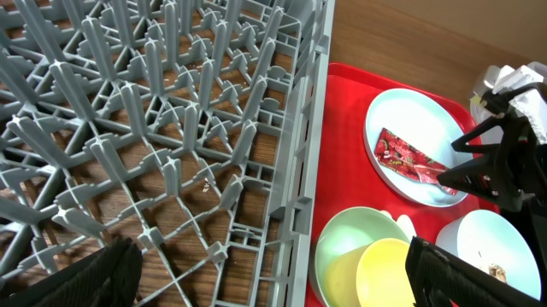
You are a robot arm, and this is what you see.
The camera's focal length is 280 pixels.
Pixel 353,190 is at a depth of 35.0 cm.
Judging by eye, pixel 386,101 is 41.0 cm from the camera.
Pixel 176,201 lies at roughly 28.2 cm from the camera.
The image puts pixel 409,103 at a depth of 42.7 cm.
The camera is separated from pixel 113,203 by 26.5 cm.
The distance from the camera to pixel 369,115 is 38.4 cm.
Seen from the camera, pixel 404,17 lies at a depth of 54.8 cm.
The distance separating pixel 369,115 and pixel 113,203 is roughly 32.7 cm.
